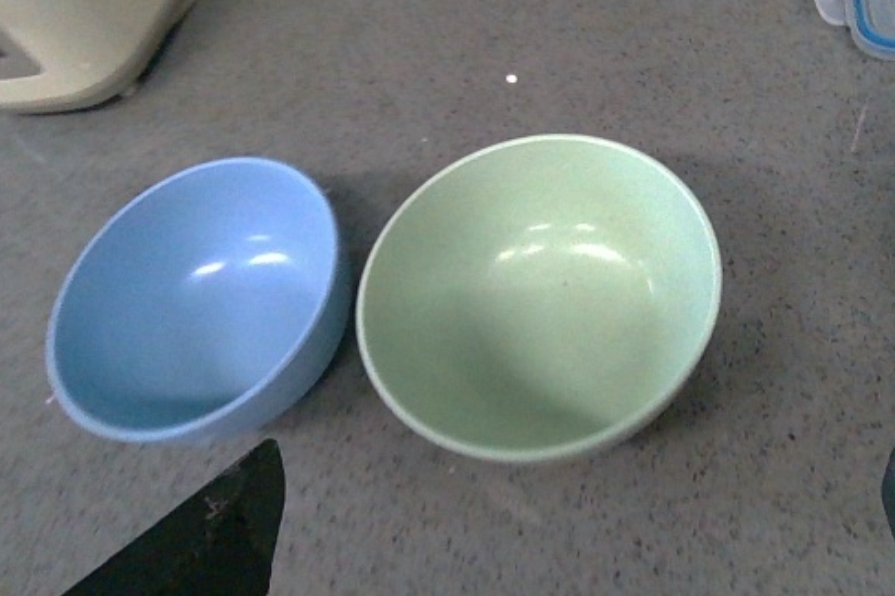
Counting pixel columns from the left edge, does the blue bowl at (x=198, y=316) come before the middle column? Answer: yes
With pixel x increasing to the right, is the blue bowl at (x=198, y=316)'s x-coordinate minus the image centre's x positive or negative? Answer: negative
